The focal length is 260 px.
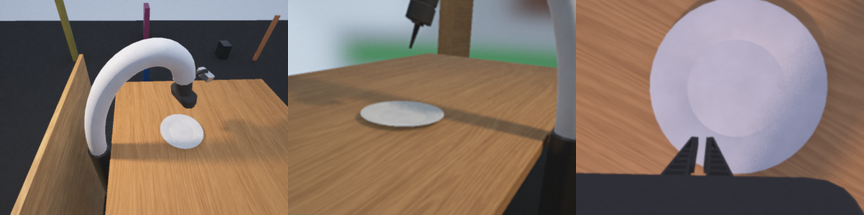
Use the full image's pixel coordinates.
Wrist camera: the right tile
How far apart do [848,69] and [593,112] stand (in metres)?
0.323

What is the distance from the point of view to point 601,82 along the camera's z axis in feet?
1.082

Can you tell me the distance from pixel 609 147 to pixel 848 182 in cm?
31.1

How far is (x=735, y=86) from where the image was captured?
0.311 m

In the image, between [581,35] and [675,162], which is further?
[581,35]

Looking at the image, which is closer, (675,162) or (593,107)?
(675,162)

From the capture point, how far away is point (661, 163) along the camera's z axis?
339mm

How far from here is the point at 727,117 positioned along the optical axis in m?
0.318

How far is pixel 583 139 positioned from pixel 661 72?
0.149 meters

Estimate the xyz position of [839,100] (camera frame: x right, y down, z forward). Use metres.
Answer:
(0.141, -0.009, 0.307)

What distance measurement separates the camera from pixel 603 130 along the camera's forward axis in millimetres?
340

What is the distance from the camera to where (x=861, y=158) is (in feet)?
1.031

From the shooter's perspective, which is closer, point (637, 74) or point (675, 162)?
point (675, 162)

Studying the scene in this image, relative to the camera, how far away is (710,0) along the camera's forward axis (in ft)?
0.993

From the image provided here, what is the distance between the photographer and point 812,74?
293 mm

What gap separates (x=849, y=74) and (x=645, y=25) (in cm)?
25.0

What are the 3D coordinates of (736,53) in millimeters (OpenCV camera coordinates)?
(20, -65, 305)
